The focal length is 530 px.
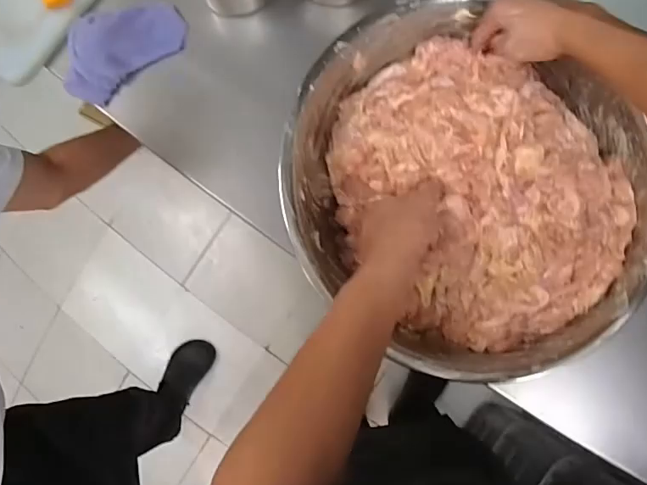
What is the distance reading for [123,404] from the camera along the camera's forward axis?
0.91 metres

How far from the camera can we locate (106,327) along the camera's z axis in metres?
1.42

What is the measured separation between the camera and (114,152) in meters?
0.73

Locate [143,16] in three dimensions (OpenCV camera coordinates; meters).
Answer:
(-0.240, -0.283, 0.603)

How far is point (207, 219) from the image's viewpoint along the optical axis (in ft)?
4.88

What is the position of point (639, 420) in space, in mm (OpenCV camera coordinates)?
(405, 238, 569)

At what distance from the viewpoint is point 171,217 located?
1479 millimetres

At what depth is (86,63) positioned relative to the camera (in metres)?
0.59

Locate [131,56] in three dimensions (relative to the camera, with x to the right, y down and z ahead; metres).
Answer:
(-0.250, -0.230, 0.604)

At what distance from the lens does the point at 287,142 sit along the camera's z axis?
1.571 feet

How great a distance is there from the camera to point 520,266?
469mm

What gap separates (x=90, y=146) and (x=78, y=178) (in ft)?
0.17

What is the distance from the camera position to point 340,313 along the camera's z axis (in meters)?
0.38
